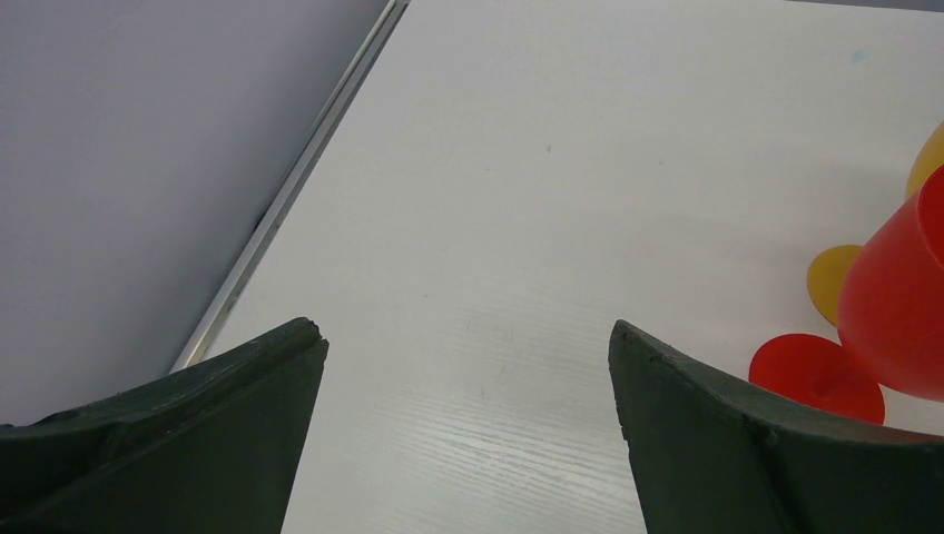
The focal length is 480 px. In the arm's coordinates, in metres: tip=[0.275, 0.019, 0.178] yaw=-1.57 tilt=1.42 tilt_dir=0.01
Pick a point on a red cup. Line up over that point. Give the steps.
Red cup: at (890, 325)
Where the gripper would land: (497, 440)
Gap right in the picture ≈ 0.149 m
Gap up in the picture ≈ 0.009 m
Picture right, in the arm's axes = (cos(yaw), sin(yaw)) = (cos(-1.57), sin(-1.57)) = (0.001, -1.000)
Picture up, in the arm's axes = (-sin(yaw), cos(yaw)) = (1.000, 0.001)
Move = gap right · picture right + gap up · picture up = 0.149 · (0.001, -1.000) + 0.009 · (1.000, 0.001) = (0.009, -0.149) m
Goal = tip + move = (0.275, 0.019) + (0.009, -0.149) = (0.284, -0.130) m
Distance to move = √(0.009² + (-0.149)²) = 0.149 m
Lined up to begin with (within 0.02 m)? 0.149 ≥ 0.02, so no
